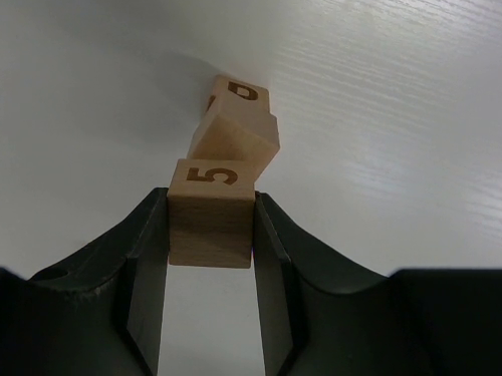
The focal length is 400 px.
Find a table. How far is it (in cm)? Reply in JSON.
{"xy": [39, 45], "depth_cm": 21.1}
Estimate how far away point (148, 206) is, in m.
0.12
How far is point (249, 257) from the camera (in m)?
0.14
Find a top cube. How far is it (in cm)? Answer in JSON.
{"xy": [238, 135], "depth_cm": 16.2}
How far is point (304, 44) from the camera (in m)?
0.20
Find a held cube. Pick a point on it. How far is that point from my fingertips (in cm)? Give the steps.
Where the fingertips would meet: pixel (208, 197), depth ~ 14.9 cm
Held cube: pixel (209, 237), depth ~ 13.4 cm
Forward = object depth - fingertip depth = 13.4 - 14.9 = -1.5 cm
Right of the fingertips ~ 0.0 cm
Down from the fingertips ~ 1.1 cm
Total distance = sqrt(forward**2 + right**2 + down**2) = sqrt((-1.5)**2 + 0.0**2 + 1.1**2) = 1.9 cm
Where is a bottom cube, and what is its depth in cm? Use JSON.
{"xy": [242, 94], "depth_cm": 19.8}
